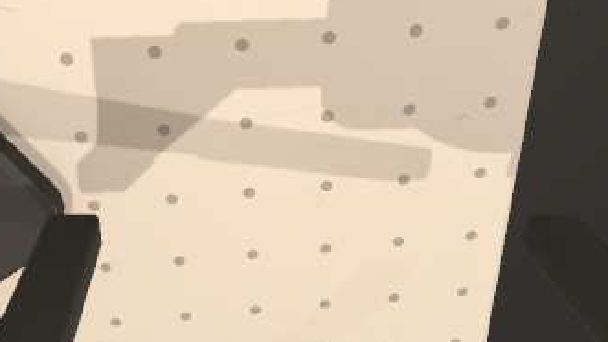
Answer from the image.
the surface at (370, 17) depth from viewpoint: 11.1 cm
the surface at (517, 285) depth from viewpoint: 122.2 cm
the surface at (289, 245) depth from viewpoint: 13.5 cm
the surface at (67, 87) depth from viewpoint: 10.6 cm
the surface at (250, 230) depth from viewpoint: 13.1 cm
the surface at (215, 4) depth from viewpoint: 10.4 cm
